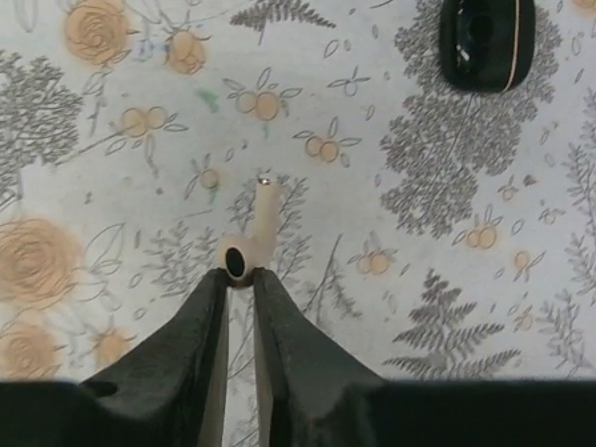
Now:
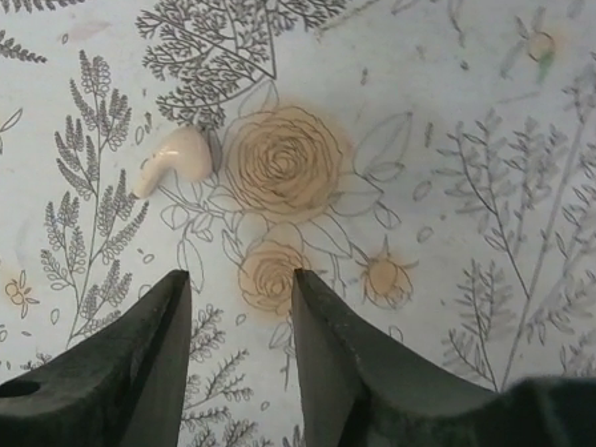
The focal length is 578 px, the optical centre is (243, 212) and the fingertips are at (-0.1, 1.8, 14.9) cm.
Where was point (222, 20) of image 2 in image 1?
out of view
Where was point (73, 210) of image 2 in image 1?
out of view
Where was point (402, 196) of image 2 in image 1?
[121, 285]
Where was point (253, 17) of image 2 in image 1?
[3, 154]
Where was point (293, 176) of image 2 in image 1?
[36, 271]
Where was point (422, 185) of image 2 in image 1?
[135, 276]
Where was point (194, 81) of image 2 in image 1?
out of view
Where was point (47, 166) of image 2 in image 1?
out of view
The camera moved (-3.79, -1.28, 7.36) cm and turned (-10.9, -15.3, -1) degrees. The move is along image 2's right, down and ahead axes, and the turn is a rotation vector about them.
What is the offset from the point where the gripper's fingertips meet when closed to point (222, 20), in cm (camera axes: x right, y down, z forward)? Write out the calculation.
In image 1: out of view, so can't triangulate
Estimated depth ≈ 18.4 cm
Right of the camera = (x − centre x) × depth ÷ focal length = (222 − 243) × 18.4 ÷ 578 = -0.7 cm
Down from the camera = (y − centre y) × depth ÷ focal length = (20 − 212) × 18.4 ÷ 578 = -6.1 cm
From the fingertips = (right, down, depth) − fingertips = (-0.7, -6.1, 18.4) − (-0.1, 1.8, 14.9) = (-0.6, -7.9, 3.5) cm
Between the fingers? no
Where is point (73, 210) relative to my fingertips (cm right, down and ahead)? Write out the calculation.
In image 1: out of view, so can't triangulate
Estimated depth ≈ 20.6 cm
Right of the camera = (x − centre x) × depth ÷ focal length = (73 − 243) × 20.6 ÷ 578 = -6.1 cm
Down from the camera = (y − centre y) × depth ÷ focal length = (210 − 212) × 20.6 ÷ 578 = -0.1 cm
From the fingertips = (right, down, depth) − fingertips = (-6.1, -0.1, 20.6) − (-0.1, 1.8, 14.9) = (-6.0, -1.9, 5.7) cm
Between the fingers? no
